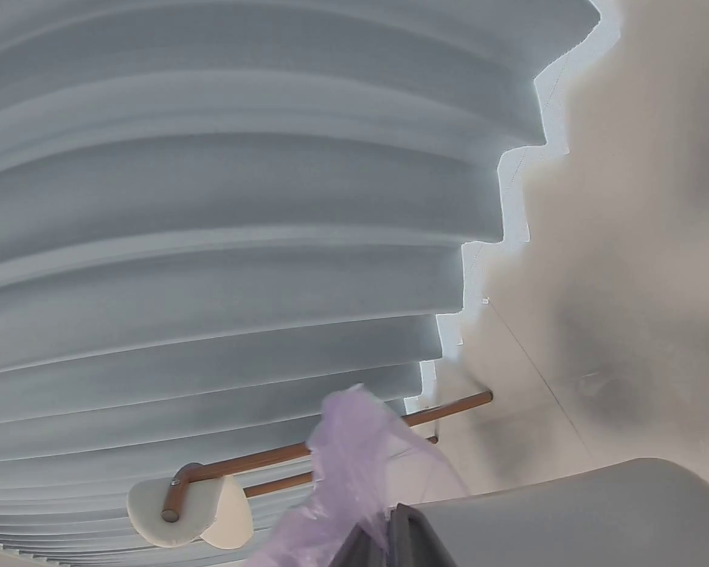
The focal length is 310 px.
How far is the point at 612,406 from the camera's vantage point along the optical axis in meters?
0.382

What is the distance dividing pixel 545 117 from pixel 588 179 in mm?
151

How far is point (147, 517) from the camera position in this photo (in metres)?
0.350

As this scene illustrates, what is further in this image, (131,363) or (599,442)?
(131,363)

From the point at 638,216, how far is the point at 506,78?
29.6 centimetres

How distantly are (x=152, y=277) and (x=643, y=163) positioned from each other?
78.6 centimetres

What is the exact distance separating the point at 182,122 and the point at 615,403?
2.549 feet

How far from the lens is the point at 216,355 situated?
0.657 meters

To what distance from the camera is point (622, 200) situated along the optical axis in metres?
0.374

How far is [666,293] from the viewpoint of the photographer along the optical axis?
0.309m

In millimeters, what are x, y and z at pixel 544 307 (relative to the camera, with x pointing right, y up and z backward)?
(359, -34, -537)

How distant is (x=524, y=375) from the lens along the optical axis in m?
0.591

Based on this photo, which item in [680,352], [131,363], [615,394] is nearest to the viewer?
[680,352]

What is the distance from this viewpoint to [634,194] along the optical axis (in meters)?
0.356

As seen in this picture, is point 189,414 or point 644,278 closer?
point 644,278

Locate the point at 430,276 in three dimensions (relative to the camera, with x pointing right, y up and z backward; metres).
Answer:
(0.168, 0.018, -0.704)

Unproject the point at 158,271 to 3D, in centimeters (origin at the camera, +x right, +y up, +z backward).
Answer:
(-33.9, 3.2, -51.8)

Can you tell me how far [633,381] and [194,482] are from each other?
0.746 metres

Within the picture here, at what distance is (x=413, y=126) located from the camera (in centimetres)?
52.5

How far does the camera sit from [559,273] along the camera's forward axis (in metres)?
0.500

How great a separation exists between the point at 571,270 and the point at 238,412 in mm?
830

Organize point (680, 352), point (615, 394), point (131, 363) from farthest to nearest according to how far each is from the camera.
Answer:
1. point (131, 363)
2. point (615, 394)
3. point (680, 352)

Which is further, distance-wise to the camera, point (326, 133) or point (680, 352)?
point (326, 133)
